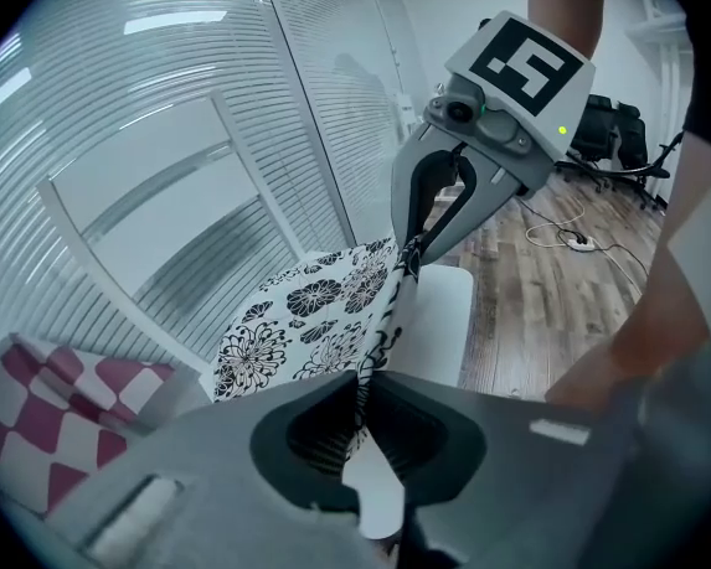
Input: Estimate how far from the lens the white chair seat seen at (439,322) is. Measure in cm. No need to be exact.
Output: 25 cm.
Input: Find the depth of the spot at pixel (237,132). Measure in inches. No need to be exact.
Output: 11 in.
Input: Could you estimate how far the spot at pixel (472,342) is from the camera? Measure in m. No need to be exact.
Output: 0.63 m.
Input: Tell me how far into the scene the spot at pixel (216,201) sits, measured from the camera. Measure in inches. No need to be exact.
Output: 11 in.
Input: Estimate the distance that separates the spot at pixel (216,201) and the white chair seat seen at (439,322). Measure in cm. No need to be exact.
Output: 44 cm.
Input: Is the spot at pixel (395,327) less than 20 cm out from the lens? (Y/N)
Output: Y.
